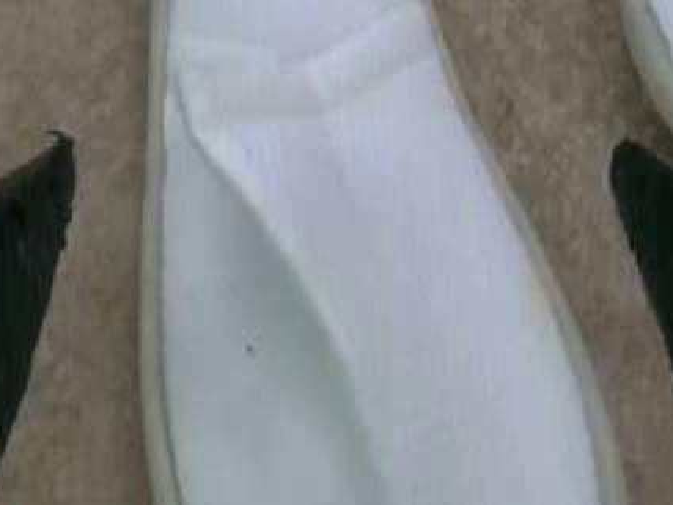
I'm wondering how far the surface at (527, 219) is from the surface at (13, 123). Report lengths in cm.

16.2 cm.

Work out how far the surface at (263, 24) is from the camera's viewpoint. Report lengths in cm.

21.6 cm.

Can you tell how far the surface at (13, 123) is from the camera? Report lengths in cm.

23.3 cm.

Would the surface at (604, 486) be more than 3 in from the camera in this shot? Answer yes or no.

Yes.

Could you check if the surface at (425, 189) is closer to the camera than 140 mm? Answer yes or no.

No.

